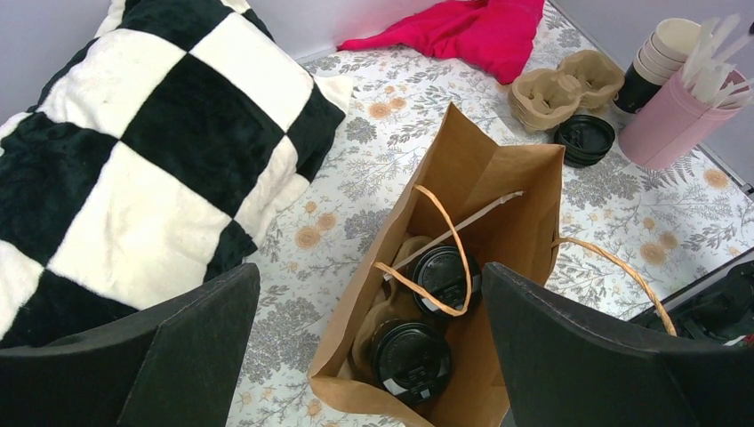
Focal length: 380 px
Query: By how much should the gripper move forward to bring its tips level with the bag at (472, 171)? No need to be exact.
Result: ~0.19 m
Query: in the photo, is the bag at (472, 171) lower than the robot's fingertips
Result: No
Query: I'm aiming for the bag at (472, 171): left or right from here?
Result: Right
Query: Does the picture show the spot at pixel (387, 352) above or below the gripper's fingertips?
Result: Below
